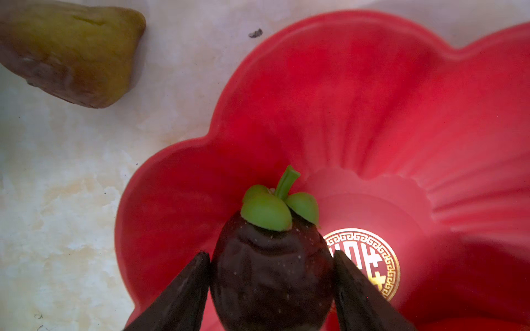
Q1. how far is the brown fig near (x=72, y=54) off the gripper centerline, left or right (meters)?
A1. Estimate: 0.090 meters left.

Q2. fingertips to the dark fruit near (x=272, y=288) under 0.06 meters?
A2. yes

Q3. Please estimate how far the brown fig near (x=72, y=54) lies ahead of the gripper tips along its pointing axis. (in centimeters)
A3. 3.4 centimeters ahead.

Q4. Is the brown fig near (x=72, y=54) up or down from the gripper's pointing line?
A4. Move the gripper up.

